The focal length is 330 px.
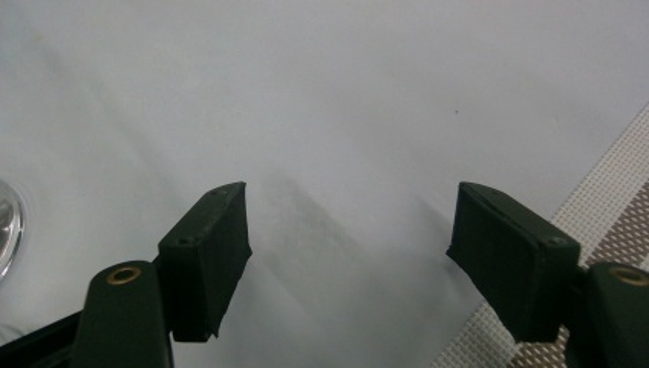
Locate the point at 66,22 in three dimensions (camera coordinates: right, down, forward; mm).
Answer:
(-136, -85, 175)

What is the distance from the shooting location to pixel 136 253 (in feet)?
0.387

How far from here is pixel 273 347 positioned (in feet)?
0.332

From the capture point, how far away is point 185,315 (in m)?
0.068

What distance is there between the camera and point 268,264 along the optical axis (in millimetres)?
112

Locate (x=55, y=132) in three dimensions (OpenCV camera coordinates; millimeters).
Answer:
(-117, -22, 145)

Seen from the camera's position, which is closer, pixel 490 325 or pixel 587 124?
pixel 490 325

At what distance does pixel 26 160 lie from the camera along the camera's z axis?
0.459ft

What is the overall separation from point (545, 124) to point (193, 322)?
13.2cm

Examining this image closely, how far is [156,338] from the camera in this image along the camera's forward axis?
51 millimetres

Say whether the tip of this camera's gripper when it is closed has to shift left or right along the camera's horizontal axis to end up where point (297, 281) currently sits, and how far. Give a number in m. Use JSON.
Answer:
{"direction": "left", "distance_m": 0.017}

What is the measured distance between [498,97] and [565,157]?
33mm

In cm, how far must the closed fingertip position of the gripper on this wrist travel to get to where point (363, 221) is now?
0.8

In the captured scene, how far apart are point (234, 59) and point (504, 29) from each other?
12.0 cm

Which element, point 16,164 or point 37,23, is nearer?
point 16,164

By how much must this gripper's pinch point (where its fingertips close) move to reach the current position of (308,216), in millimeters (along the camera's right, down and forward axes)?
(-14, 5, 5)

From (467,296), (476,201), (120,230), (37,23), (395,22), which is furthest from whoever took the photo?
(37,23)

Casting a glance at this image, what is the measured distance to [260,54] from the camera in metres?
0.152

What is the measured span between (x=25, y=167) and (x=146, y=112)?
0.054 m

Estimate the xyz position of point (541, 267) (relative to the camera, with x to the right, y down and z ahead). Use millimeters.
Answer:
(41, 16, 63)

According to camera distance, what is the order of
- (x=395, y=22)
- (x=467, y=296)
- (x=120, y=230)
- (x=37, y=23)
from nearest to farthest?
(x=467, y=296), (x=120, y=230), (x=395, y=22), (x=37, y=23)

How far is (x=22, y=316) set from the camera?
0.113 meters

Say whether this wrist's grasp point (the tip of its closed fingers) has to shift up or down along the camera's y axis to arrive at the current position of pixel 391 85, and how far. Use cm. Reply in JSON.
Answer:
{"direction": "up", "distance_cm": 4.7}

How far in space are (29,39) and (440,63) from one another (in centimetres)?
20.6

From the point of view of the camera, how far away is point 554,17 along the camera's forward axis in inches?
5.67

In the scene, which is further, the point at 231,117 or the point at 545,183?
the point at 231,117

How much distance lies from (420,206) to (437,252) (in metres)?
0.016
